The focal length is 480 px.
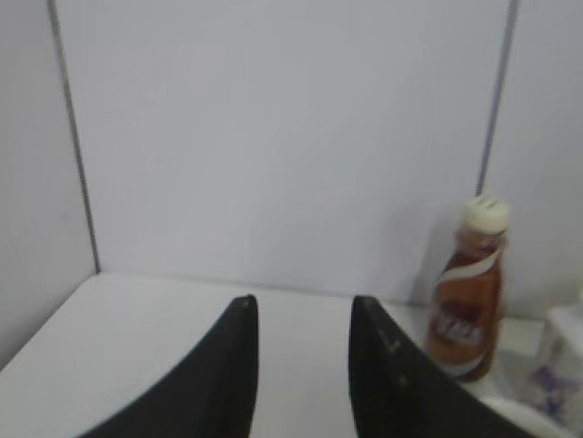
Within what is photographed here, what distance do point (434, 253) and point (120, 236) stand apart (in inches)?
12.92

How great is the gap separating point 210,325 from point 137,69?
0.819 ft

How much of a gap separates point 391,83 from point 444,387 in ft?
1.225

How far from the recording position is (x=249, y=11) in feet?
1.339

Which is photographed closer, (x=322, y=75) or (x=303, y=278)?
(x=322, y=75)

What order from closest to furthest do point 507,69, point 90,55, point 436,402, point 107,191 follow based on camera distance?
point 436,402, point 507,69, point 90,55, point 107,191

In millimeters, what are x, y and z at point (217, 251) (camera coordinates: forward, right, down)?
(515, -78, 34)

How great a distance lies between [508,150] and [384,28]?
0.511 feet

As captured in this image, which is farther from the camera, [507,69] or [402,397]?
[507,69]

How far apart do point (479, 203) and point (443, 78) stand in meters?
0.116

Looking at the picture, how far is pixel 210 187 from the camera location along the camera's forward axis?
483 mm

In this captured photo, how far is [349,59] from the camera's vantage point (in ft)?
1.358

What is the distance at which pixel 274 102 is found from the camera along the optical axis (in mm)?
439

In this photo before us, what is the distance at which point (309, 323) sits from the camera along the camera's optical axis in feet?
1.568

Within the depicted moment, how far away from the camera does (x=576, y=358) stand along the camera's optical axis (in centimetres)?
33.1

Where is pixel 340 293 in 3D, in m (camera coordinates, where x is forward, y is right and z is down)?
(0.518, 0.052, 0.079)

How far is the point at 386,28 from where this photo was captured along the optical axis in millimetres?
400

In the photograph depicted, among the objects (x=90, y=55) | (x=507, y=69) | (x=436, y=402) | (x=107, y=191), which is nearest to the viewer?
(x=436, y=402)

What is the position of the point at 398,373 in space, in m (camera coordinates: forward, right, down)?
(0.083, 0.018, 0.026)

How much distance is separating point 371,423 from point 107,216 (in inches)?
18.51

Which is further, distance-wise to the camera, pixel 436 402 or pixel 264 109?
pixel 264 109

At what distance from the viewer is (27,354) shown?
1.400 feet

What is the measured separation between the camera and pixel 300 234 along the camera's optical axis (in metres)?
0.493
